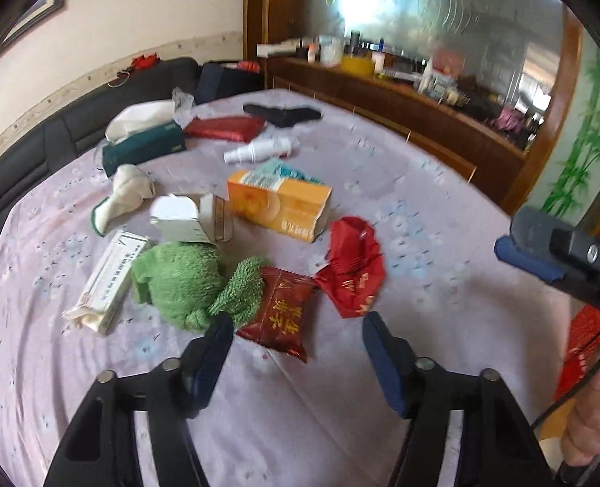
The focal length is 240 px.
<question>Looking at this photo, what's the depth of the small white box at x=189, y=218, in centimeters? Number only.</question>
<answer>12.9</answer>
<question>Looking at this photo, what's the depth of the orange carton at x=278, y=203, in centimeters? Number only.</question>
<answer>23.1</answer>
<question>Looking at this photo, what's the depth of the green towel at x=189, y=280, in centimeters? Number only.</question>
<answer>14.5</answer>
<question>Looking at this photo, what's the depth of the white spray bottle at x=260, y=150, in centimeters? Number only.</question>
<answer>32.6</answer>
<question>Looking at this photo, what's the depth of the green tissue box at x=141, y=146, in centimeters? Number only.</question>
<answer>30.0</answer>
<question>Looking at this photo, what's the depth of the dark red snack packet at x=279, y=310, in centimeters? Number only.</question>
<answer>15.9</answer>
